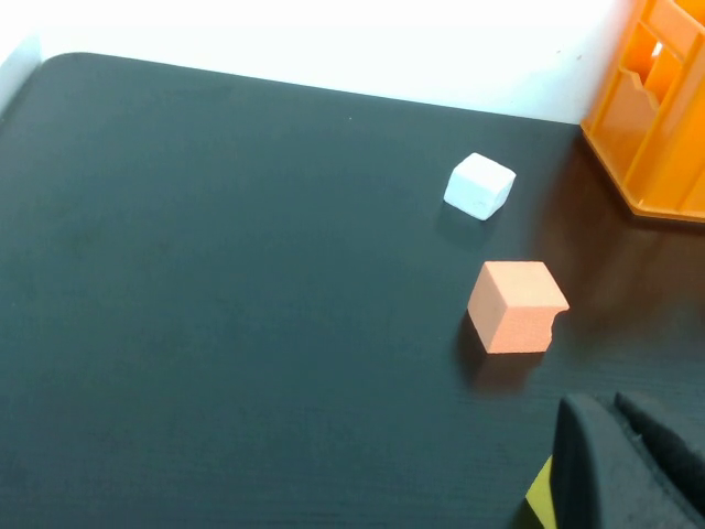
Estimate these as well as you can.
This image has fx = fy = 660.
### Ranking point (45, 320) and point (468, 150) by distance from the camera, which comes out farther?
Point (468, 150).

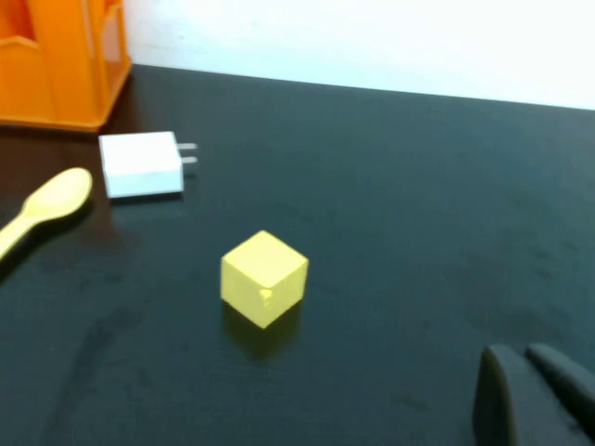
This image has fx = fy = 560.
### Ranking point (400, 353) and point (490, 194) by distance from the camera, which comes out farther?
Point (490, 194).

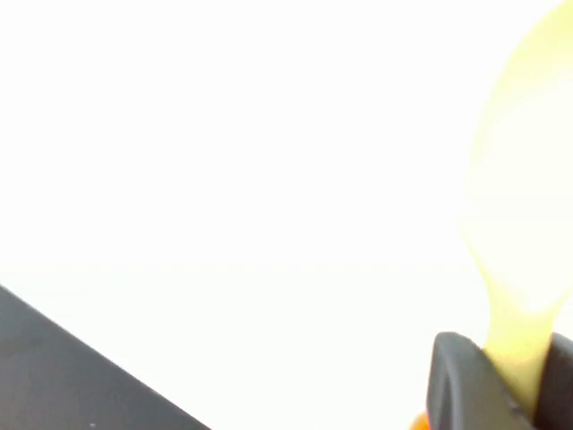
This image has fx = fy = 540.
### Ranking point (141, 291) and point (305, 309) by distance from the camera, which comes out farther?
Point (141, 291).

